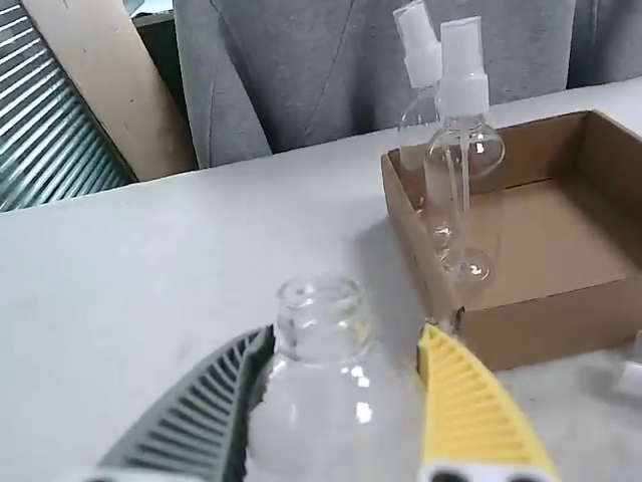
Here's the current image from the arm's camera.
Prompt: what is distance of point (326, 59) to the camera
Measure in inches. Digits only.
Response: 20.6

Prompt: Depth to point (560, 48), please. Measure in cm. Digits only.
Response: 51.6

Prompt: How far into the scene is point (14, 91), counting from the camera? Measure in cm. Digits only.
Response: 93.0

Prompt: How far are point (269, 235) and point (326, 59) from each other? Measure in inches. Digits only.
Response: 9.2

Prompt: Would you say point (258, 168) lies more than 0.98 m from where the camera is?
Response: No.

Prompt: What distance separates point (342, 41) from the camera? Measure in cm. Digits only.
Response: 50.8

